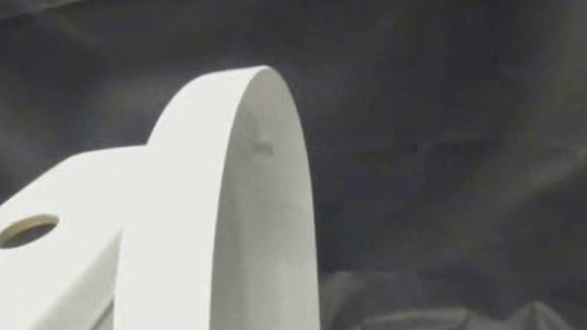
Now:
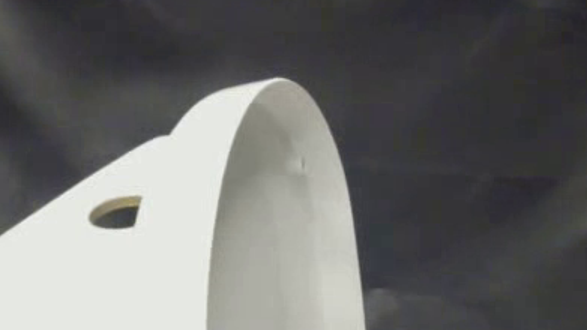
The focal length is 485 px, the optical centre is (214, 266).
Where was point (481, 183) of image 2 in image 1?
[420, 155]
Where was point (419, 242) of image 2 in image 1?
[370, 221]
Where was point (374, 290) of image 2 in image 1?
[337, 272]
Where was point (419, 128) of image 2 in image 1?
[347, 109]
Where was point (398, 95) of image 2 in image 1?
[320, 80]
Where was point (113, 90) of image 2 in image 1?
[46, 114]
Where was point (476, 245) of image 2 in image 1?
[428, 217]
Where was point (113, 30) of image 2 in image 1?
[36, 57]
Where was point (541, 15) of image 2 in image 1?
out of view
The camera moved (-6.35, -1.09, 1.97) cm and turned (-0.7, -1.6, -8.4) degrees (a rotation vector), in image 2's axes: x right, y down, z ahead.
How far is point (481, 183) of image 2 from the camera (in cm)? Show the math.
Same point in image 1: (420, 155)
Lens distortion: too large to triangulate
Depth ≈ 84.9 cm
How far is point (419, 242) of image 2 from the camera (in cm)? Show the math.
Same point in image 1: (370, 221)
Lens distortion: too large to triangulate
Depth ≈ 96.8 cm
